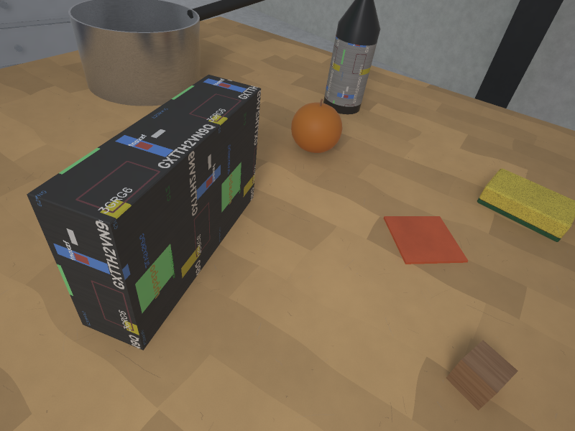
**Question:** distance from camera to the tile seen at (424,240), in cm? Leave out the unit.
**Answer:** 45.3

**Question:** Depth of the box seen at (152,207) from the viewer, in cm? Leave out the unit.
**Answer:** 25.8

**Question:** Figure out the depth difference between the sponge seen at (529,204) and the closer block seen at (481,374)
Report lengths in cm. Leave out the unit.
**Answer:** 19.2

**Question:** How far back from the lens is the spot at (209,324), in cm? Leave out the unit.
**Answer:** 34.0

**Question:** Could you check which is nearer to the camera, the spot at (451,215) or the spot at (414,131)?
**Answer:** spot at (451,215)

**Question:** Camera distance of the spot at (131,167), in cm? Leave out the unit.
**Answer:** 26.3

